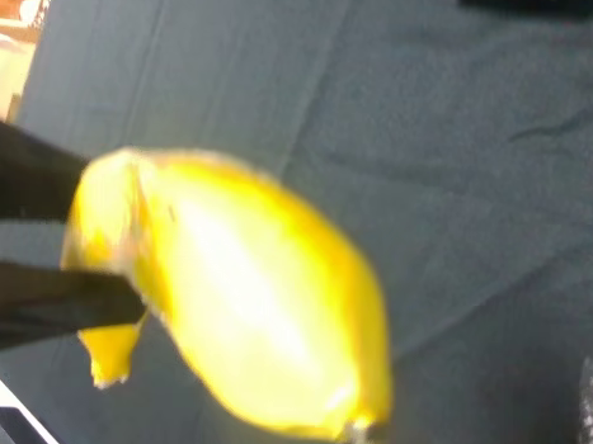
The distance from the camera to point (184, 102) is 20.1 inches.
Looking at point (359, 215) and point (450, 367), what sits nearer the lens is point (450, 367).
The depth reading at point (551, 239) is 12.5 inches.
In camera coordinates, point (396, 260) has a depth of 14.4 inches.
